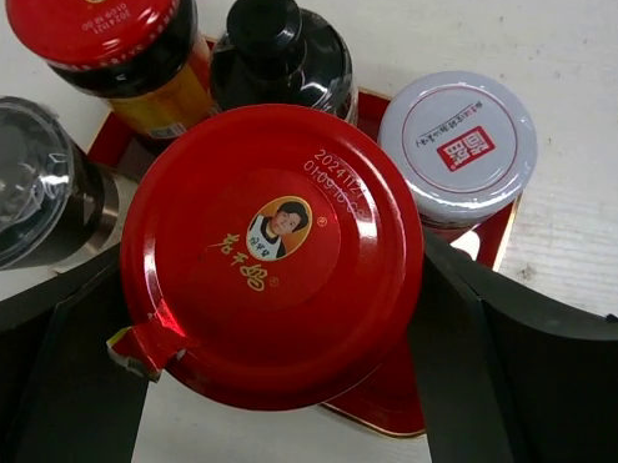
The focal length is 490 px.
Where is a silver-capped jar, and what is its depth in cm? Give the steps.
Position in the image: (457, 144)
Endpoints: (426, 76), (498, 211)
Size in the image = √((498 - 426)² + (211 - 76)²) = 153 px
Actual size ≈ 6.0 cm
Depth = focal length · actual size / size in the image = 490 · 6.0 / 153 = 19.2 cm
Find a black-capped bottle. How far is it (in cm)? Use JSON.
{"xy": [266, 20], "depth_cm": 15.7}
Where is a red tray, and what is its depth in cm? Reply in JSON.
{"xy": [377, 398], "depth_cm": 25.4}
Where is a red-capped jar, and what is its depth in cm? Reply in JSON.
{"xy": [272, 226], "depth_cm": 10.4}
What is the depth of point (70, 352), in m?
0.084
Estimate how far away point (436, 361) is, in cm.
10.5
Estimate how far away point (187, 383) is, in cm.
9.9
